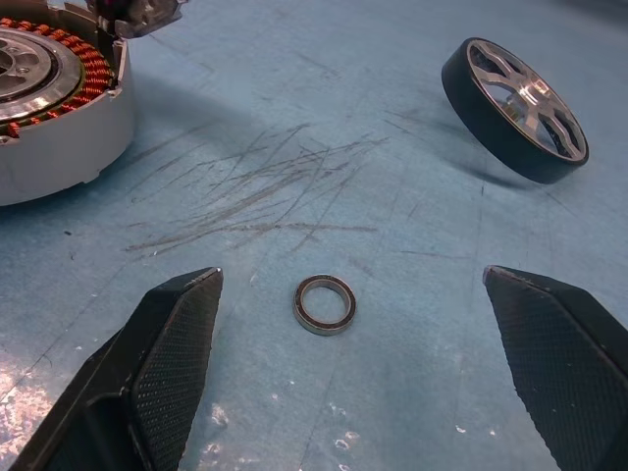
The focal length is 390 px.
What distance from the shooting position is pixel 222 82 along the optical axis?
0.646 feet

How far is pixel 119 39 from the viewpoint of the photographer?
0.14 m

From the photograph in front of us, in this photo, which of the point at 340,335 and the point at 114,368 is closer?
the point at 114,368

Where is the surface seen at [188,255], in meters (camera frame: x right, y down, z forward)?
(-0.041, 0.006, 0.131)

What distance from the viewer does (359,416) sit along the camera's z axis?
11.0cm

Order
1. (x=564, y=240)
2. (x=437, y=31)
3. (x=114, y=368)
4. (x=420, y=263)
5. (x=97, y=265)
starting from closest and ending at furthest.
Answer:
(x=114, y=368) < (x=97, y=265) < (x=420, y=263) < (x=564, y=240) < (x=437, y=31)

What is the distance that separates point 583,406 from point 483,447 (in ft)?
0.18

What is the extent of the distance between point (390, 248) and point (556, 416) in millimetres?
86

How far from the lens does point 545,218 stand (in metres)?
0.18

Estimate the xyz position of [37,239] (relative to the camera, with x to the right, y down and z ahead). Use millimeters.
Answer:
(-87, 1, 122)

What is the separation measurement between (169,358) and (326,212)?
98 millimetres

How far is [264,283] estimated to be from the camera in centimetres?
13.0

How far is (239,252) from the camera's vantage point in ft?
0.45

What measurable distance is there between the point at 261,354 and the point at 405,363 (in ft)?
0.15

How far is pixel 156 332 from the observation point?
0.221 ft

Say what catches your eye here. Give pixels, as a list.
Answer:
- small metal ring (326,304)

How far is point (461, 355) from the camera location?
129 mm

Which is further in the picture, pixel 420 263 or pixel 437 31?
pixel 437 31
